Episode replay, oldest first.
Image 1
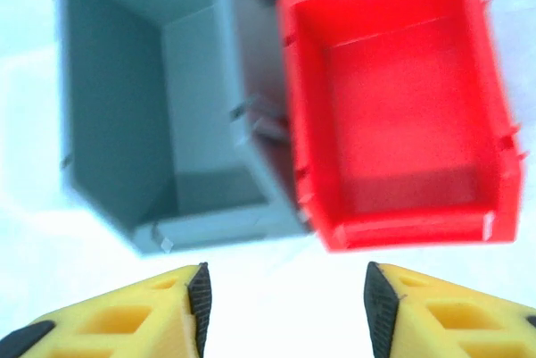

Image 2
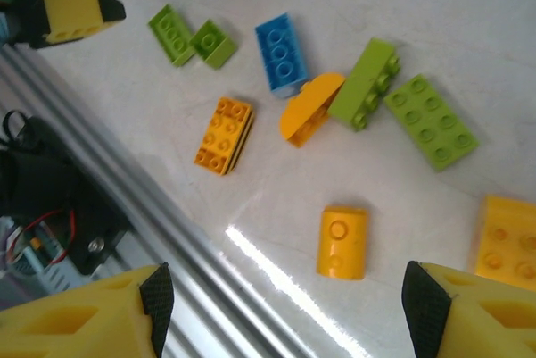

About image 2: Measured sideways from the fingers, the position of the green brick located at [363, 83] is 5.6 cm to the right.
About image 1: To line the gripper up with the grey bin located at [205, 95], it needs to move 7.8 cm to the left.
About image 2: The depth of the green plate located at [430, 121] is 23.9 cm.
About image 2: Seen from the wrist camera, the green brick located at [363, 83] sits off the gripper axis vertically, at 0.5 cm up.
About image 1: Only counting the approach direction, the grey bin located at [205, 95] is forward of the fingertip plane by 26.7 cm.
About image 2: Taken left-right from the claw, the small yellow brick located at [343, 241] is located 4.0 cm to the right.
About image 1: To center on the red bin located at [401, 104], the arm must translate right.
